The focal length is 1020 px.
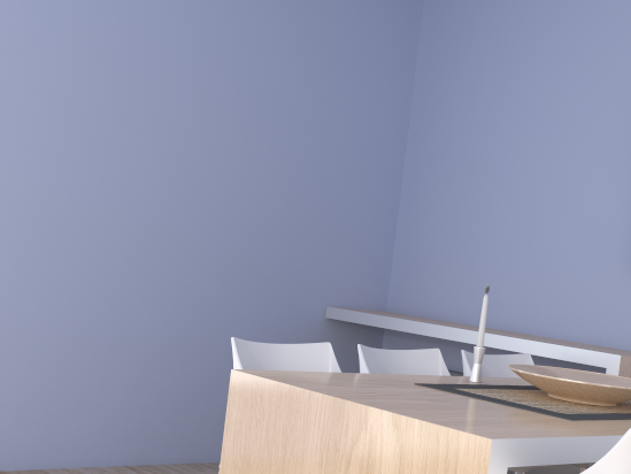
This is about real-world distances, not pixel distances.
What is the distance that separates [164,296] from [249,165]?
31.9 inches

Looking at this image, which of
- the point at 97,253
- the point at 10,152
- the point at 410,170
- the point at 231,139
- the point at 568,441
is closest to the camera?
the point at 568,441

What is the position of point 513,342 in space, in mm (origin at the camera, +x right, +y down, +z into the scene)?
(890, 475, 4602)

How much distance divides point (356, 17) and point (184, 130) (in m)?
1.28

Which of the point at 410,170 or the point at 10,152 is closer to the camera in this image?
the point at 10,152

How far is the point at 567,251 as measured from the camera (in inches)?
197

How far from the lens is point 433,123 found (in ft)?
18.9

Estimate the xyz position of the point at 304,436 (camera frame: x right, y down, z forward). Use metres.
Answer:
(-0.03, 0.55, 2.77)

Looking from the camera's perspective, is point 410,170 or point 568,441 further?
point 410,170

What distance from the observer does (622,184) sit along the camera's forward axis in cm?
481

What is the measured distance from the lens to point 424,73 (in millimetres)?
5852

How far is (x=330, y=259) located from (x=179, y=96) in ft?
4.18

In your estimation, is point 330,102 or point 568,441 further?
point 330,102

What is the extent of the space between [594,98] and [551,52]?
0.38m

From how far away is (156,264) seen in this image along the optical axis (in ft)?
15.9

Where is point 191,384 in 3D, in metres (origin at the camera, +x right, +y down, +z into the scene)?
(-0.62, 0.73, 5.01)

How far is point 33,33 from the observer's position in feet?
14.4

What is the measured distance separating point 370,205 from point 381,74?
729 millimetres

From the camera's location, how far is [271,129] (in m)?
5.25

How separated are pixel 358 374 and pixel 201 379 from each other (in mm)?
1863

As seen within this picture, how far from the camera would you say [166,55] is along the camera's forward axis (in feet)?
15.8

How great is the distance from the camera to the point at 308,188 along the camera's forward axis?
214 inches

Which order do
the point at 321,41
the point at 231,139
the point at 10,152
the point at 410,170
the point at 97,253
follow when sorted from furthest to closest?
the point at 410,170 → the point at 321,41 → the point at 231,139 → the point at 97,253 → the point at 10,152
